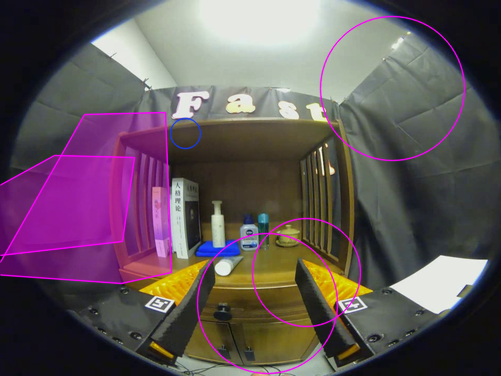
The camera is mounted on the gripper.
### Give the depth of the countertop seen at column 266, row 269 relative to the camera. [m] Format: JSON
{"answer_m": 0.372}

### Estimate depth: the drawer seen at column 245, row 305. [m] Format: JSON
{"answer_m": 0.271}

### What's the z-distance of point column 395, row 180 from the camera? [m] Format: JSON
{"answer_m": 0.759}

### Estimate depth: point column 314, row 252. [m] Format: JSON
{"answer_m": 0.461}

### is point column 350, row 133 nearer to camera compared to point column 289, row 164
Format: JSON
{"answer": false}

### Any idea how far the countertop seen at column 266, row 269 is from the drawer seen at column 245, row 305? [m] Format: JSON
{"answer_m": 0.124}

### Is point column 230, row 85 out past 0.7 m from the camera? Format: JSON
{"answer": true}

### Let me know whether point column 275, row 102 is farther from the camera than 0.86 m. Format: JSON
{"answer": true}

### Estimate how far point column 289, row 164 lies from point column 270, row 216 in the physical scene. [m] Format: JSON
{"answer_m": 0.250}

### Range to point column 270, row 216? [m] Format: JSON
{"answer_m": 0.645}

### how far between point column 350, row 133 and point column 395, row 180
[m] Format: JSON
{"answer_m": 0.698}

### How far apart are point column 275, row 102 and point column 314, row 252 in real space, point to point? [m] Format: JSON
{"answer_m": 1.457}

